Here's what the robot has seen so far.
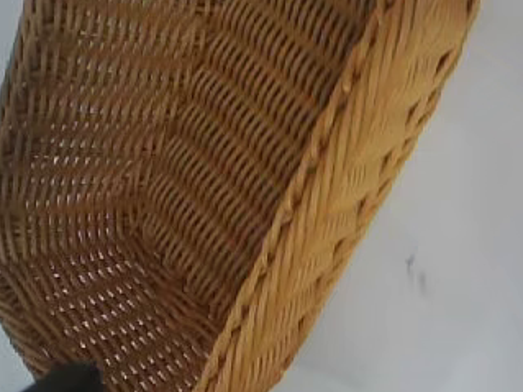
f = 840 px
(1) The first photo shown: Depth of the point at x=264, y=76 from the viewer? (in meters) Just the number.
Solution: 0.385
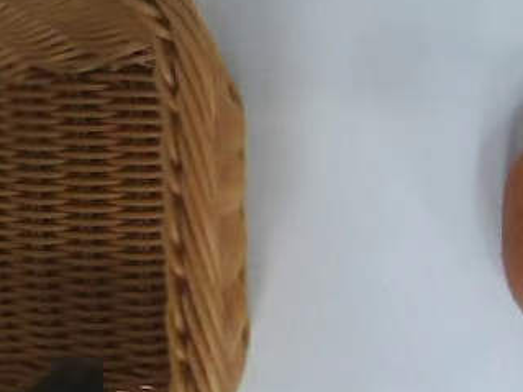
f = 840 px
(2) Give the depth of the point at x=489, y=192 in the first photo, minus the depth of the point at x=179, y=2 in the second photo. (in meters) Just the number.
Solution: 0.084
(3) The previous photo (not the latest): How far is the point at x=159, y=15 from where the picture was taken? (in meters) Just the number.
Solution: 0.397
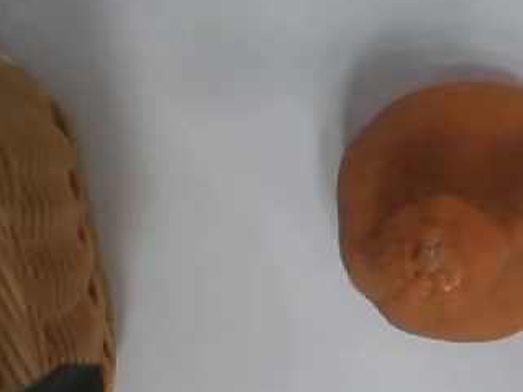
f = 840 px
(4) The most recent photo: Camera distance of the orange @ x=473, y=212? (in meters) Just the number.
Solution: 0.220
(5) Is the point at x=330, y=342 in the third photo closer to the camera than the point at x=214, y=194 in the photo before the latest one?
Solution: No.
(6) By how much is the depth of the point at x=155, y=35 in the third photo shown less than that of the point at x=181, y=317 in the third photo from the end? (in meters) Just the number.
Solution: 0.105
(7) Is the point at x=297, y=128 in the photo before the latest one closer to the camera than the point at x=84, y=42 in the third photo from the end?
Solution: Yes.
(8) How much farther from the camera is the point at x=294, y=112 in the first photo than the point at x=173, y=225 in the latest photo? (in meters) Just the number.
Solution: 0.055
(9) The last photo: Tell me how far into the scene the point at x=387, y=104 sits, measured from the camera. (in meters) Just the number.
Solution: 0.286
